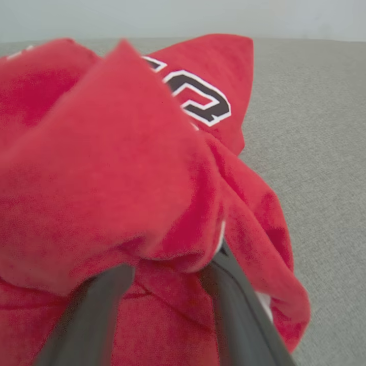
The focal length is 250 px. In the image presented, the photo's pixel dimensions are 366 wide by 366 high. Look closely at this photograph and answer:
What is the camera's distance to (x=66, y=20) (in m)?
0.378

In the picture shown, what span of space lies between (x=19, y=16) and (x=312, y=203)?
0.442 metres

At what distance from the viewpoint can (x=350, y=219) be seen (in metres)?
0.181

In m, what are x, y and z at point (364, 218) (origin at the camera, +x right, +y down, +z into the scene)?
(0.134, 0.026, 0.185)

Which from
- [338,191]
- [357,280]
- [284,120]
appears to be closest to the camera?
[357,280]

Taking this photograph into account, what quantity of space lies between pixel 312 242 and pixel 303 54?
29.0cm

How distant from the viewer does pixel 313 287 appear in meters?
0.145

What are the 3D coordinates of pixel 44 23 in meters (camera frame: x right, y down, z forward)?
(-0.206, -0.237, 0.367)

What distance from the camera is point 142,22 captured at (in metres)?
0.432

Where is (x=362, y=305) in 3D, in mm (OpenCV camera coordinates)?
(109, 74, 145)

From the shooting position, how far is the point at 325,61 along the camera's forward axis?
1.144 feet

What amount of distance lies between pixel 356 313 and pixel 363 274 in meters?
0.027

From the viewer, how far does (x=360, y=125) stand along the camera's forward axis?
262 millimetres

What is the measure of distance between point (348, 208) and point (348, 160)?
5.6 centimetres

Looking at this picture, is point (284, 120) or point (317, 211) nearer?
point (317, 211)

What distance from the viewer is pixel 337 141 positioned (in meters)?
0.237

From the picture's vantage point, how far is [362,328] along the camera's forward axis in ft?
0.453

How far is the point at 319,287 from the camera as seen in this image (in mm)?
146

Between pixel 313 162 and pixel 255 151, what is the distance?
5.1cm

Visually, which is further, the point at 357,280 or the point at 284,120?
the point at 284,120

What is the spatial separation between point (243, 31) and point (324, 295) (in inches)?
21.10

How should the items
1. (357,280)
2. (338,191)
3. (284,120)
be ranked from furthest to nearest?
(284,120) > (338,191) > (357,280)
